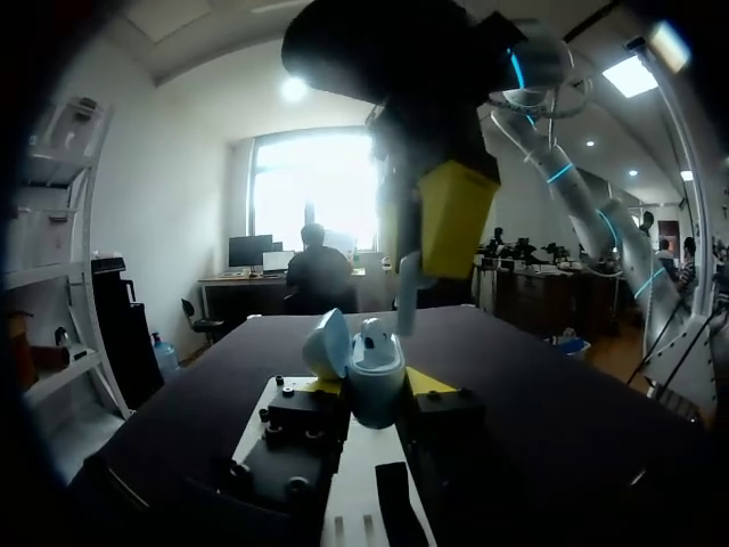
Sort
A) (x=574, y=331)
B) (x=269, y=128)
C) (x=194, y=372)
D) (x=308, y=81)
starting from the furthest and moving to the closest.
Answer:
(x=269, y=128) → (x=574, y=331) → (x=194, y=372) → (x=308, y=81)

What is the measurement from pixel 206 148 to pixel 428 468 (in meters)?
3.047

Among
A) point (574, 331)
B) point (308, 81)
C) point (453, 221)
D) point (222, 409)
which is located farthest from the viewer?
point (574, 331)

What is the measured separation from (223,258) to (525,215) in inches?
147.09

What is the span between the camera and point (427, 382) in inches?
3.74

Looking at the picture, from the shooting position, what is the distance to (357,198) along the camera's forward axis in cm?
270.3

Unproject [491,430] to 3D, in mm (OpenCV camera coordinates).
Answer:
(118, 154, 187)

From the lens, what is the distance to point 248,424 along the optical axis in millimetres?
196

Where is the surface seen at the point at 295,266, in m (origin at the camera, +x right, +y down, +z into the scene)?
(-0.599, -0.095, 1.731)

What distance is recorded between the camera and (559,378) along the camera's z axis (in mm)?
244

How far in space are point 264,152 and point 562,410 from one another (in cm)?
341.6

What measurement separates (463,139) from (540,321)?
179.8cm

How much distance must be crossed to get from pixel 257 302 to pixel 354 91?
95.49 inches

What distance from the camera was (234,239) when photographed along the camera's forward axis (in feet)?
7.572

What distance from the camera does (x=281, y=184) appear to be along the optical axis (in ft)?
8.660

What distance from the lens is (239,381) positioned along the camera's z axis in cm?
29.4

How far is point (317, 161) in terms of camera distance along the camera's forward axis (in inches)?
103.50

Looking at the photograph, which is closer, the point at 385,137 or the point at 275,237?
the point at 385,137

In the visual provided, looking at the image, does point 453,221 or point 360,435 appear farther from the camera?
point 360,435

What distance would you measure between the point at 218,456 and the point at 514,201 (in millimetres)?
3182

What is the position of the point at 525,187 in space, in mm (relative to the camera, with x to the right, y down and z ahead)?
(1912, -1162, 2459)

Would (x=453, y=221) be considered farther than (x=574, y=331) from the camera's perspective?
No

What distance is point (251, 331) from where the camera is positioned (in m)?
0.528
